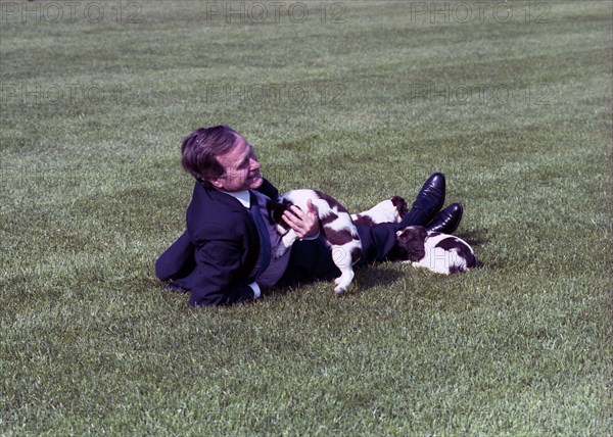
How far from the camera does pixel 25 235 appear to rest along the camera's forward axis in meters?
6.90

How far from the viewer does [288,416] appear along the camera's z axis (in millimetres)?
4020

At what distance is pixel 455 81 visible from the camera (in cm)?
1450

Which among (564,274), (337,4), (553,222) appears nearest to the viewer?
(564,274)

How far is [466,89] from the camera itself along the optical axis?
542 inches

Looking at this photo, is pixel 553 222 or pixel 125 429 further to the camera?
pixel 553 222

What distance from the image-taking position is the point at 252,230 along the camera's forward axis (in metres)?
5.29

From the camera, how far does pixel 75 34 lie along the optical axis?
19766 millimetres

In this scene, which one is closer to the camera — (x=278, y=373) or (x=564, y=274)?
(x=278, y=373)

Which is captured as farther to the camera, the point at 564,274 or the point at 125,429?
the point at 564,274

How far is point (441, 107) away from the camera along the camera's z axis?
12.3 metres

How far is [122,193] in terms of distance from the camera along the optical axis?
8.09 m

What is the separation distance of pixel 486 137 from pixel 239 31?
36.3 feet

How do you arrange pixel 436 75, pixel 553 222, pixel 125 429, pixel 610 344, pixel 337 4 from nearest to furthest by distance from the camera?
pixel 125 429, pixel 610 344, pixel 553 222, pixel 436 75, pixel 337 4

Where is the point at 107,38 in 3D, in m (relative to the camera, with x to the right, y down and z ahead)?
(-3.97, -3.60, 19.30)

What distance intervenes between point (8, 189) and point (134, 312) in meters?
3.49

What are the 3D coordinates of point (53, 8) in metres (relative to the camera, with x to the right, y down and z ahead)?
(-6.33, -5.26, 24.20)

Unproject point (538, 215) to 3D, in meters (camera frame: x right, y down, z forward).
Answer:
(1.74, -0.02, 7.23)

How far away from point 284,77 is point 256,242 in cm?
988

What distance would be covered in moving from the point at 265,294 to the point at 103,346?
104 cm

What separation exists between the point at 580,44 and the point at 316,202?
46.1 ft

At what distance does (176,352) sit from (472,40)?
50.9ft

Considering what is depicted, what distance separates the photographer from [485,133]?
10.6 metres
